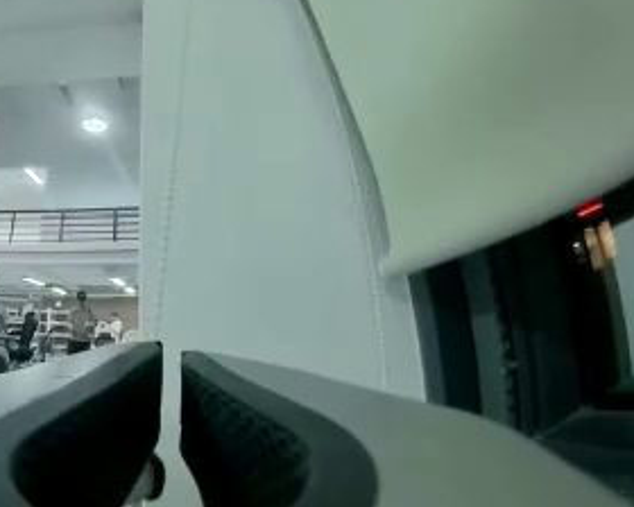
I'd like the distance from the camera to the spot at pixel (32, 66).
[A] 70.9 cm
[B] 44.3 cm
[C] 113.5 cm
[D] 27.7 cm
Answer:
[C] 113.5 cm
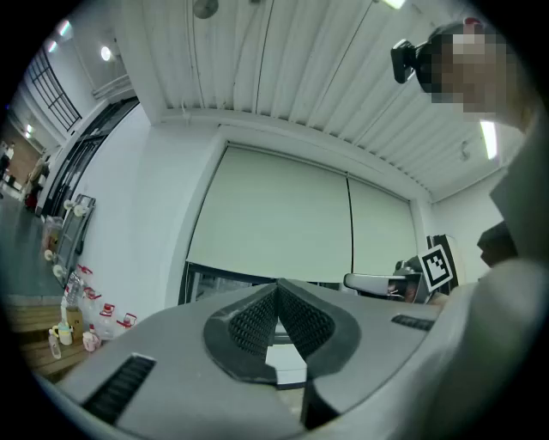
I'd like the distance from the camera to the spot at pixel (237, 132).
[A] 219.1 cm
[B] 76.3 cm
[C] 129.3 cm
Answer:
[C] 129.3 cm
